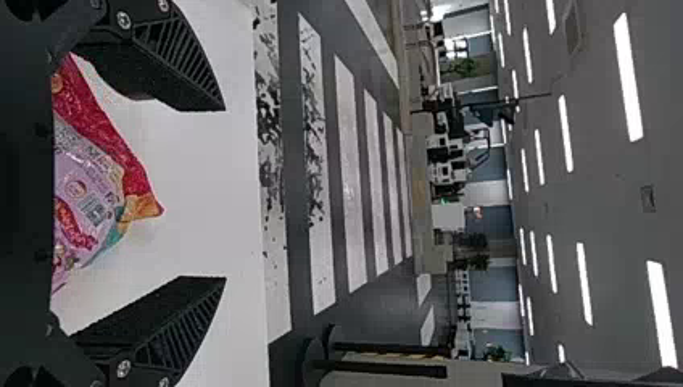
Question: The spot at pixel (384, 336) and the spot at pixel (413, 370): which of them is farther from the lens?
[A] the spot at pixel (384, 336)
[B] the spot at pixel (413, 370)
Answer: [A]

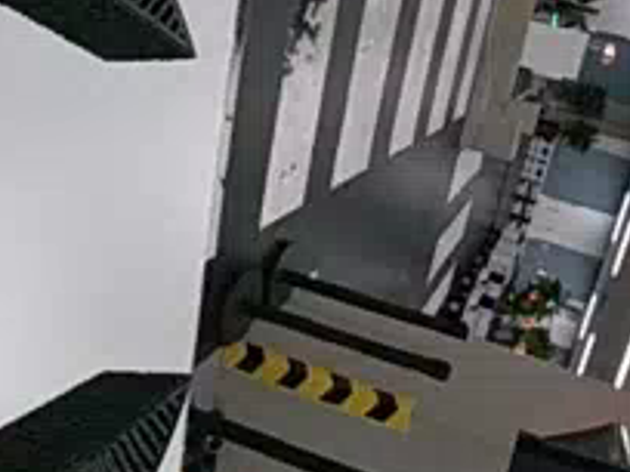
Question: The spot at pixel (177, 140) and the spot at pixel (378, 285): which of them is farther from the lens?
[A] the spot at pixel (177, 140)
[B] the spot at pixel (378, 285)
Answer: [B]

